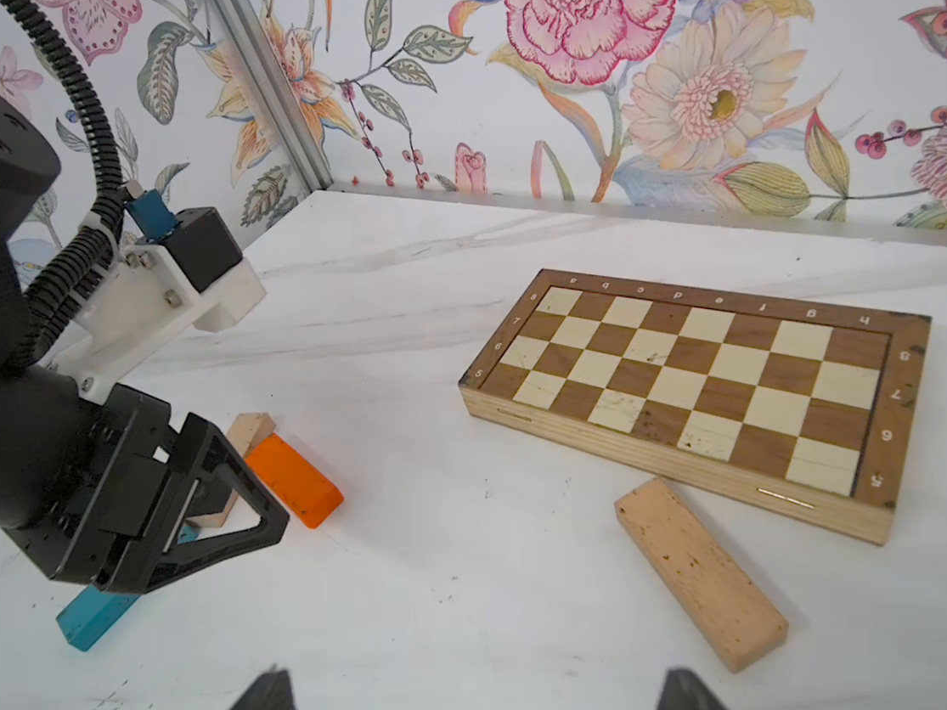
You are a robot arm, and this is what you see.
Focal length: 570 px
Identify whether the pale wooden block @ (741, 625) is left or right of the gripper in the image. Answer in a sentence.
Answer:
I'm going with right.
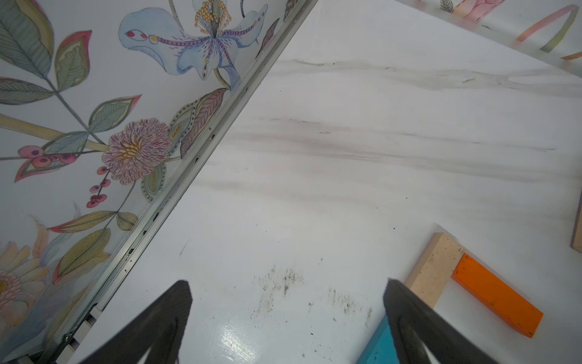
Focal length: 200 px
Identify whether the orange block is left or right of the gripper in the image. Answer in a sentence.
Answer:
I'm going with right.
